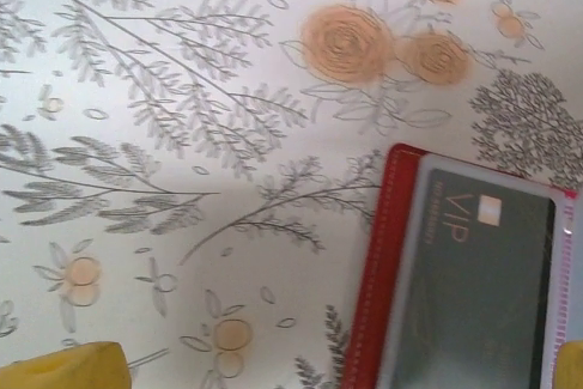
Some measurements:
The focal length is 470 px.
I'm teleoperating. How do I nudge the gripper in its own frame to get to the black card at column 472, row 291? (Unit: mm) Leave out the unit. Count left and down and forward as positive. [-43, 37, 69]
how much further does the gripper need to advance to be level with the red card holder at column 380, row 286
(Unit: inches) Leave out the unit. 2.8
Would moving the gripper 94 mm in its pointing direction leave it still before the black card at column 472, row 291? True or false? False
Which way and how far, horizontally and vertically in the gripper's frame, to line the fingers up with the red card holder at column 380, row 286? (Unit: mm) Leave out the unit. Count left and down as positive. [-9, 36]
